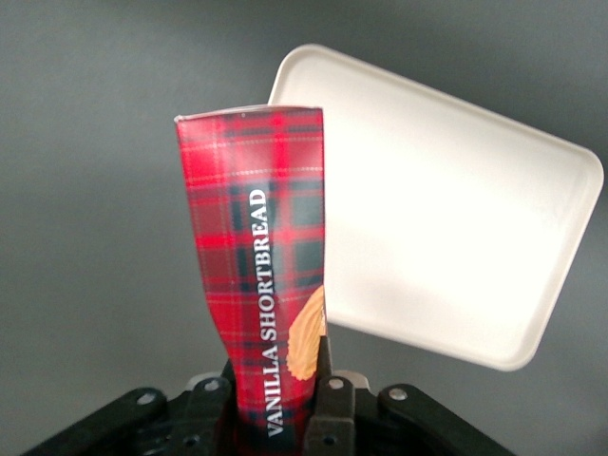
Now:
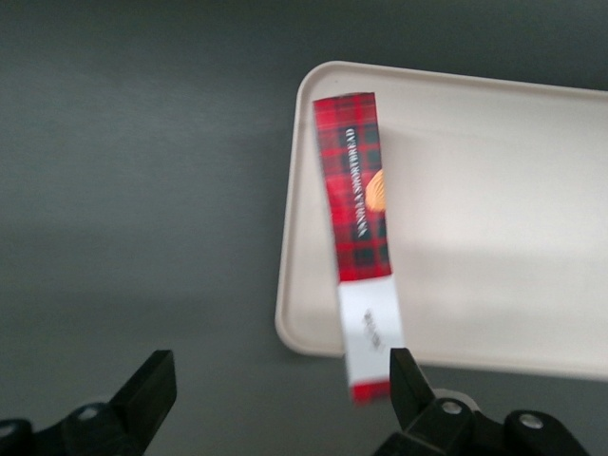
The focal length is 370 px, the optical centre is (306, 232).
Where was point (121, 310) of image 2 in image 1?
[79, 221]
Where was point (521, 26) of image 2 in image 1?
[472, 56]
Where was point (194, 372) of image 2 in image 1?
[135, 292]
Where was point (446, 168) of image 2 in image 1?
[391, 159]
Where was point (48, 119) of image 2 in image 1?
[48, 31]
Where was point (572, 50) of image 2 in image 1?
[507, 87]
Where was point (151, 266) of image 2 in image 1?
[117, 187]
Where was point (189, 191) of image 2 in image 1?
[166, 128]
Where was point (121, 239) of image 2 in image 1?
[93, 157]
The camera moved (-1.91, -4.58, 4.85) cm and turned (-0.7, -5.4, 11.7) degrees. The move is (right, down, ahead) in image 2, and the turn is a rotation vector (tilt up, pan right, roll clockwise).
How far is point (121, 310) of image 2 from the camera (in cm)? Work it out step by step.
Same point in image 1: (79, 221)
Lens distortion: small
Corrected for the turn = (79, 221) rotated by (0.7, 5.4, -11.7) degrees = (126, 258)
Parallax in y = 258 - 310 = -52 px
Pixels from centre = 258 - 232 = 26 px
Depth = (focal length * move down - pixels from centre * move ahead) / parallax = (370 * (-4.58) - 26 * 4.85) / (-52) = (-1694.6 - 126.1) / (-52) = -1820.7 / (-52) = 35.0 cm
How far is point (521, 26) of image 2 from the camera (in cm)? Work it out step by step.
Same point in image 1: (472, 56)
Lens distortion: small
Corrected for the turn = (472, 56) rotated by (0.7, 5.4, -11.7) degrees = (474, 7)
Parallax in x = 474 - 521 = -47 px
Pixels from centre = 474 - 306 = 168 px
Depth = (focal length * move right - pixels from centre * move ahead) / parallax = (370 * (-1.91) - 168 * 4.85) / (-47) = (-706.7 - 814.8) / (-47) = -1521.5 / (-47) = 32.4 cm
